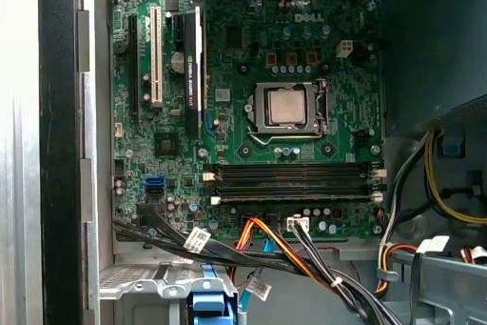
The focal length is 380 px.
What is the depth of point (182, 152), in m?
0.340
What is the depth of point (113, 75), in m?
0.343
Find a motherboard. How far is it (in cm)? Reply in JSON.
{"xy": [246, 85], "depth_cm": 34.1}
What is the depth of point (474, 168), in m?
0.349
